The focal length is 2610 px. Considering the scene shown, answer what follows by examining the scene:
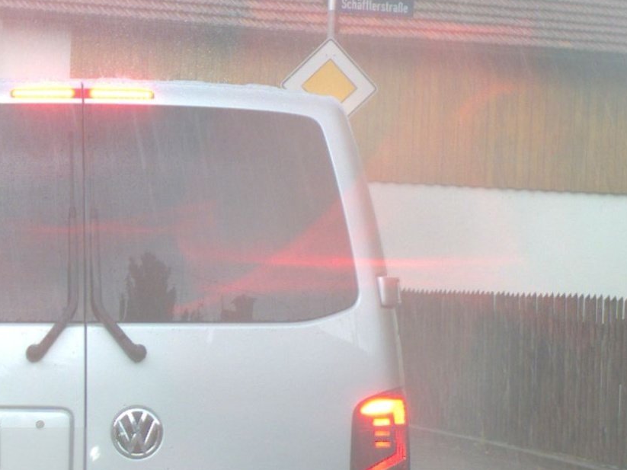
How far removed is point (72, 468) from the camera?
6694mm

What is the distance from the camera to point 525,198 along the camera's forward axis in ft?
136

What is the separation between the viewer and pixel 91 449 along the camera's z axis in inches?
259

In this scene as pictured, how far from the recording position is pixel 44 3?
37.6 metres

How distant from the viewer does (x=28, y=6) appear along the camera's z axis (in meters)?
37.3
